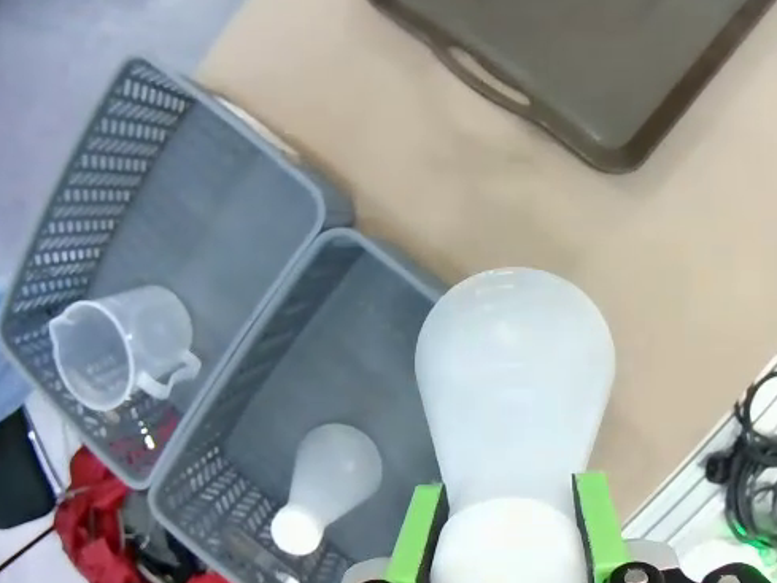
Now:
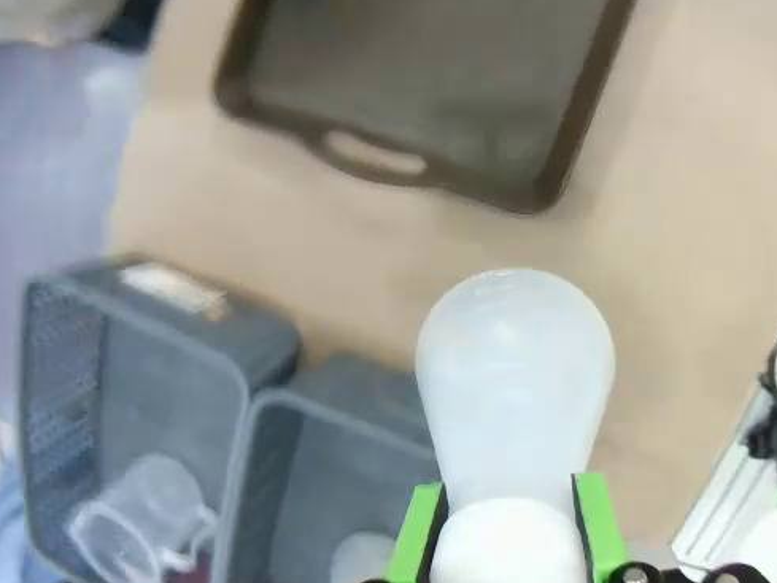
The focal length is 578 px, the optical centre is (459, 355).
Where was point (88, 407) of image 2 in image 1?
[112, 216]
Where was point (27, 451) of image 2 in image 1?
[43, 231]
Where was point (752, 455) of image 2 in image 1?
[708, 477]
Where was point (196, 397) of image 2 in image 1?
[227, 241]
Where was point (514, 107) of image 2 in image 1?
[620, 82]
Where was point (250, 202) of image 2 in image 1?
[357, 78]
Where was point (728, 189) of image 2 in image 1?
[770, 215]
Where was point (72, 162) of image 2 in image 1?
[129, 33]
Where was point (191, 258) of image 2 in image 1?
[279, 109]
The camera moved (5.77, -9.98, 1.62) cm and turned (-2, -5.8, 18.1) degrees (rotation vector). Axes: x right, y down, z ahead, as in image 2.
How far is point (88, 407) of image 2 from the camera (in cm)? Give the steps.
Match in image 1: (112, 216)
Lens distortion: too large to triangulate
Estimated depth ≈ 50.4 cm
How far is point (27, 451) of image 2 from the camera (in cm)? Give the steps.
Match in image 1: (43, 231)
Lens distortion: too large to triangulate
Estimated depth ≈ 41.8 cm
